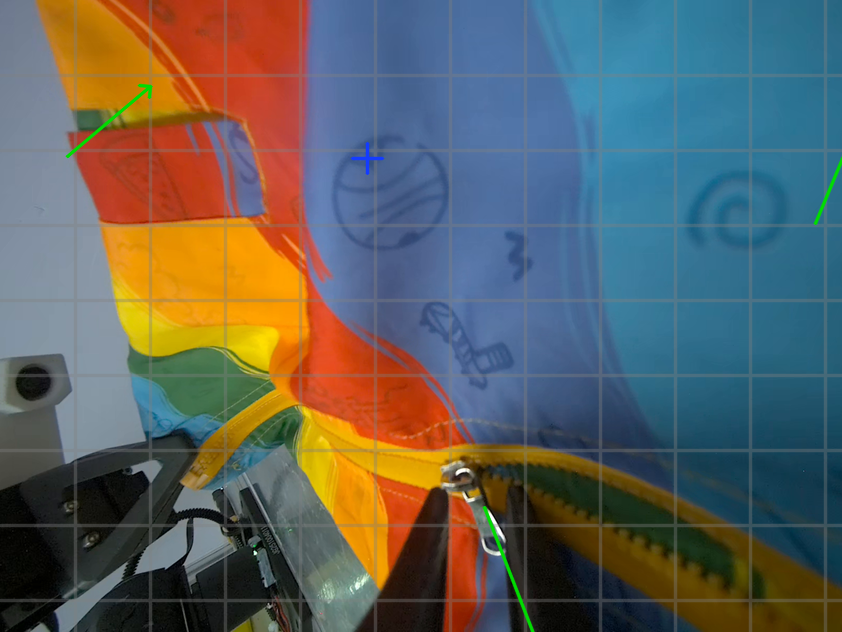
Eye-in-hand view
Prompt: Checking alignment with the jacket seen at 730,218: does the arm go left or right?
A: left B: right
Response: B

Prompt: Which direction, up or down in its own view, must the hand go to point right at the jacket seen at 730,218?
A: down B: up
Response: B

